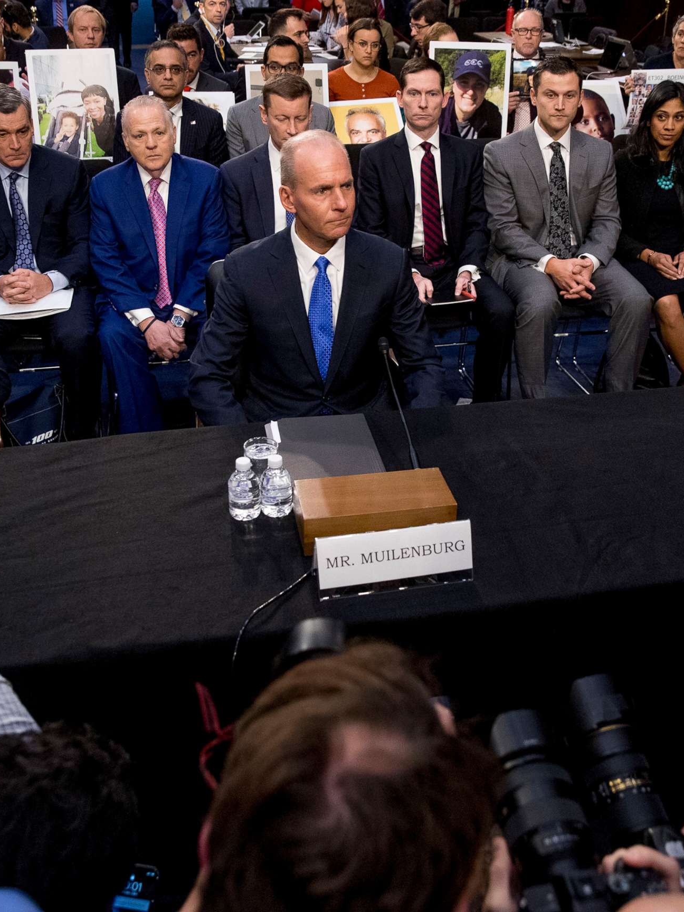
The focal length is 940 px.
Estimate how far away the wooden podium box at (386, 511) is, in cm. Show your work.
Opposite edges: (297, 518), (447, 483)
True span across the view ≈ 29.6 cm
Span in pixels = √((447 − 297)² + (518 − 483)²) = 154 px
Distance from the camera = focal length × true span / span in pixels = 940 × 29.6 / 154 = 180.7 cm
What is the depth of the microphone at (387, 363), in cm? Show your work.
Opposite edges: (381, 336), (419, 469)
True span across the view ≈ 33.1 cm
Span in pixels = √((419 − 381)² + (469 − 336)²) = 138 px
Distance from the camera = focal length × true span / span in pixels = 940 × 33.1 / 138 = 225.5 cm
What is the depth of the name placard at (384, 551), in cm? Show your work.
Opposite edges: (316, 563), (472, 542)
True span across the view ≈ 28.8 cm
Span in pixels = √((472 − 316)² + (563 − 542)²) = 157 px
Distance from the camera = focal length × true span / span in pixels = 940 × 28.8 / 157 = 172.4 cm
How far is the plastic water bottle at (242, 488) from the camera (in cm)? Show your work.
Opposite edges: (241, 456), (246, 520)
True span across the view ≈ 13.4 cm
Span in pixels = √((246 − 241)² + (520 − 456)²) = 64 px
Distance from the camera = focal length × true span / span in pixels = 940 × 13.4 / 64 = 196.8 cm
